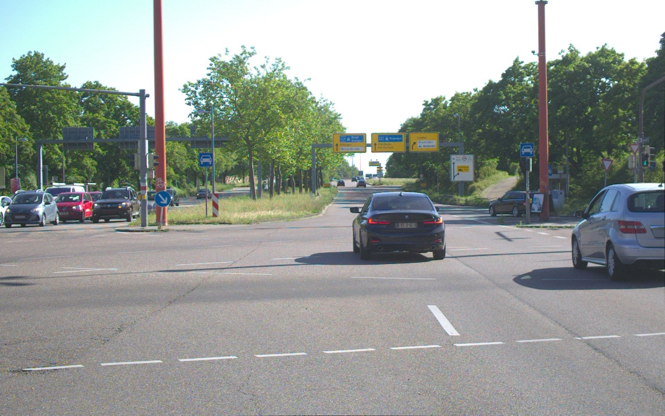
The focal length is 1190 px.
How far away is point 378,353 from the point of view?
37.3ft

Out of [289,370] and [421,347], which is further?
[421,347]

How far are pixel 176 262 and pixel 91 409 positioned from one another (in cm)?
1617

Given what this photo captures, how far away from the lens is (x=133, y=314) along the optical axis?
14464 mm

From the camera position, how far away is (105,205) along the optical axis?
5472cm

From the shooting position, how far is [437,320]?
1408 cm

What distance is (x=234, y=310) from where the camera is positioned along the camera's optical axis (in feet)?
49.2

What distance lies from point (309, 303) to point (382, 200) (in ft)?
31.8

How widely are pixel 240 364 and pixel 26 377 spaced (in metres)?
1.92

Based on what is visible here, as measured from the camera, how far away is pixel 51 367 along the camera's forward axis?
10506mm

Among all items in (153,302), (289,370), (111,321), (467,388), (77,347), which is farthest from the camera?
(153,302)

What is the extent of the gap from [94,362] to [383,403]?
10.7 ft

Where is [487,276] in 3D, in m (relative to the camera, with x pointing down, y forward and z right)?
(1.25, 20.71, 2.75)

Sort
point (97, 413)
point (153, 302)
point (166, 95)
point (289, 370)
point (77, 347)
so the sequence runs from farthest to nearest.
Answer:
point (166, 95) > point (153, 302) > point (77, 347) > point (289, 370) > point (97, 413)

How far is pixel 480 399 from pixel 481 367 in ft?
5.53

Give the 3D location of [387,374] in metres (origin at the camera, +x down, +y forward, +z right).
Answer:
(1.44, 10.05, 0.48)

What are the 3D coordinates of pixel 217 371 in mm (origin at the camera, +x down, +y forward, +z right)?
(1430, 10174, -969)

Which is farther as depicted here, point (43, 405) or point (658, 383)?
point (658, 383)

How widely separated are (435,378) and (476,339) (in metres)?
2.59

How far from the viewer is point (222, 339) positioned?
1221cm

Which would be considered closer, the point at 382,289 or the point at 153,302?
the point at 153,302

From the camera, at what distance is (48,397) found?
29.6 ft

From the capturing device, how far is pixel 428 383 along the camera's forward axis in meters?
9.63
